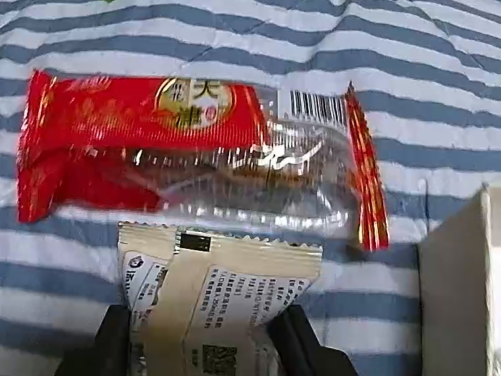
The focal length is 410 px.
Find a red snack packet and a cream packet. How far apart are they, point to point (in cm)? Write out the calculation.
Red snack packet: at (179, 145), depth ≈ 12.2 cm
Cream packet: at (205, 294), depth ≈ 10.7 cm
Gap across the image ≈ 4.3 cm
Depth gap = 12.2 − 10.7 = 1.5 cm
Total distance = √(gap across the image² + depth gap²) = √(4.3² + 1.5²) = 4.6 cm
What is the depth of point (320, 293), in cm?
12.5
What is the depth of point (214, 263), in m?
0.11
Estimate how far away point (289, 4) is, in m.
0.17
